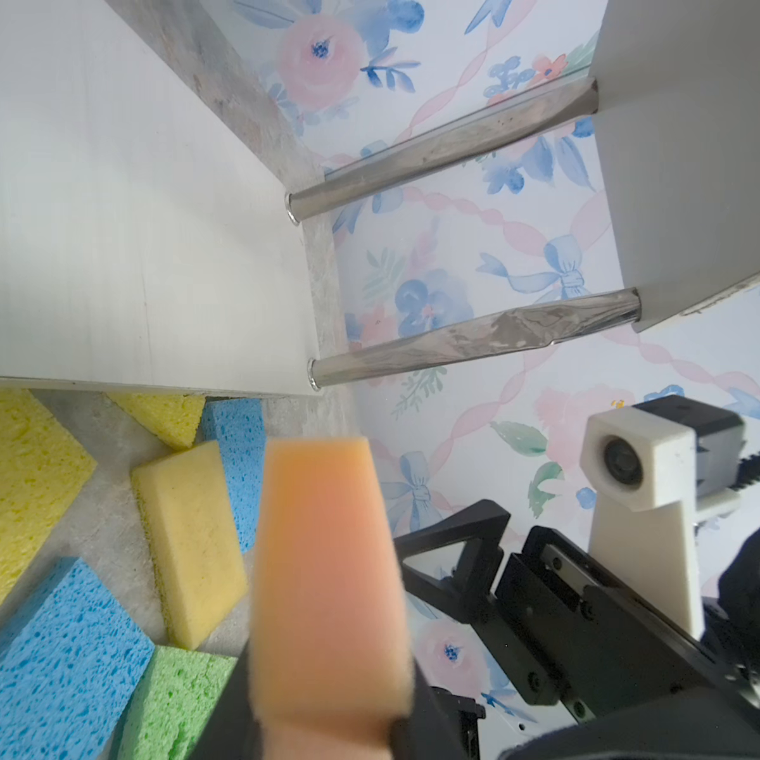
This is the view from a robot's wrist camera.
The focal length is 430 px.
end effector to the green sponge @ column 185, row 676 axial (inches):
3.8
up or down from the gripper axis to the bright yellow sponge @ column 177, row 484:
down
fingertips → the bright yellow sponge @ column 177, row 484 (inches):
8.4
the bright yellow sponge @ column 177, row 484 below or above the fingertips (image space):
above
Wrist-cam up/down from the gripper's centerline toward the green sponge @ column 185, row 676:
down
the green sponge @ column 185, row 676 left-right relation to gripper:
left
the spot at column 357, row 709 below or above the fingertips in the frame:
below
